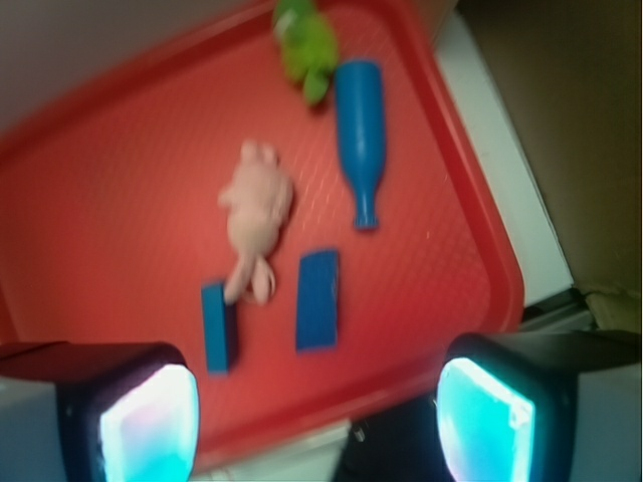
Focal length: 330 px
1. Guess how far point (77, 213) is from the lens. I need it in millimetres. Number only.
261
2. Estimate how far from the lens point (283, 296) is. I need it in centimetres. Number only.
24.7
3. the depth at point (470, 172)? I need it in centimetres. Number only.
22.3
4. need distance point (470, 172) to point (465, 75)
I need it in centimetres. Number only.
7.9
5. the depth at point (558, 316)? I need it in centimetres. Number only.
23.0
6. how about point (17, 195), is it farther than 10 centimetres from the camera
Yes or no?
Yes.
